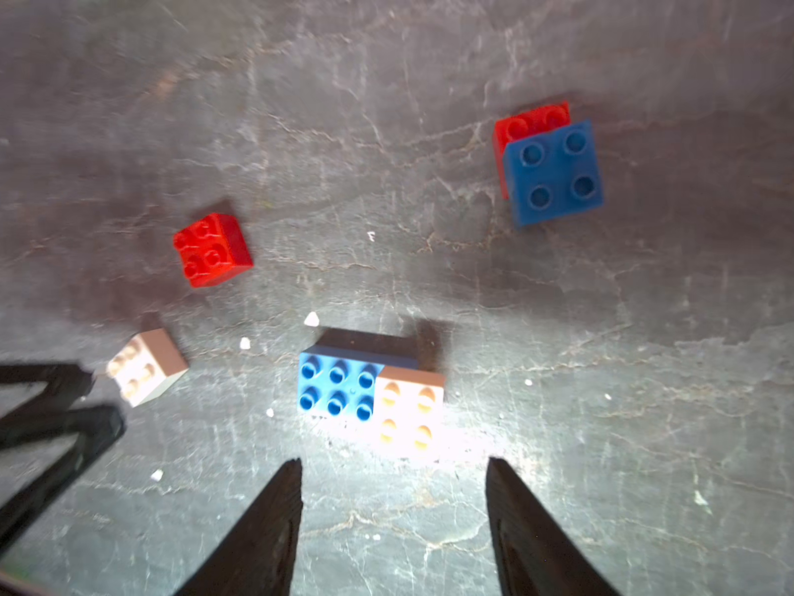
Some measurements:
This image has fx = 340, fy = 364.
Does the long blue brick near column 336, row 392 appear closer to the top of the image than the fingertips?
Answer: Yes.
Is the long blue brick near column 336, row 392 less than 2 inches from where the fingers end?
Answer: No.
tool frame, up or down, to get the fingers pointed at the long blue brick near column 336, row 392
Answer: Down.
